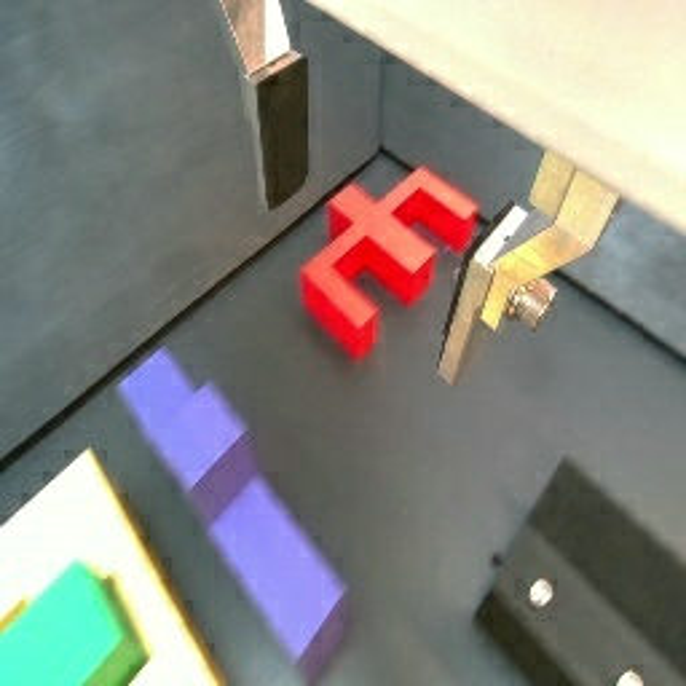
1. quick check: point x=46, y=537 or point x=443, y=582 closer to cam?
point x=46, y=537
2. What's the range from the camera to point x=57, y=446 in cm? No need to be exact.
30
3. Is distance camera to point x=159, y=564 smaller than 11 centimetres? Return a boolean.
False
4. What is the depth value of point x=111, y=641 in cm? No need to be exact.
17
5. Who is nearer to the camera, point x=30, y=312 or point x=384, y=269?
point x=30, y=312
